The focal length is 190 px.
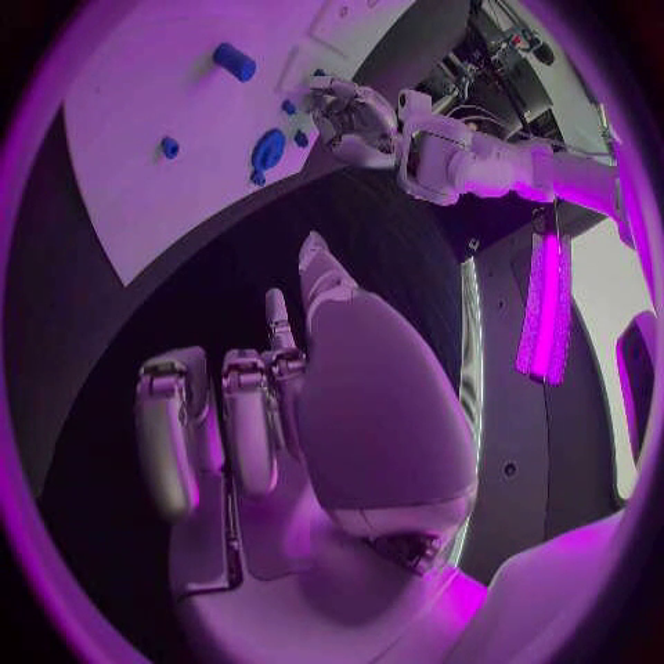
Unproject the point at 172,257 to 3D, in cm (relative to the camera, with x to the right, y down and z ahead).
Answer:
(-23.8, -9.1, 22.1)

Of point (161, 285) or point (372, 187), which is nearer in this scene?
point (161, 285)

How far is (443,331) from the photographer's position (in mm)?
1379

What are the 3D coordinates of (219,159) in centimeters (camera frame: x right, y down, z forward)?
(-12.8, -16.4, 16.5)

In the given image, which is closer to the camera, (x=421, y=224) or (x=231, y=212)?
(x=231, y=212)

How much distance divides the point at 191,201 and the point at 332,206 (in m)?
1.00

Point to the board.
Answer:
(154, 83)

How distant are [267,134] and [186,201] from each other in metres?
0.13

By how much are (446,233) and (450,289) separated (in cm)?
91.0

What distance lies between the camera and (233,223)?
324mm

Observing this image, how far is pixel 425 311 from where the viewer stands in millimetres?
1288

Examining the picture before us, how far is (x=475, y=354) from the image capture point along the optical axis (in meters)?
1.38

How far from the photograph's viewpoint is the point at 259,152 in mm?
204

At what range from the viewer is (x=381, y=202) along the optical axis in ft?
4.45

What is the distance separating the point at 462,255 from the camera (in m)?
2.12

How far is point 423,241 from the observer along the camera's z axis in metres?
1.60

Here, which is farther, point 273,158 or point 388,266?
point 388,266

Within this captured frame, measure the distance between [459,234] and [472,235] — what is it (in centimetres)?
19.0
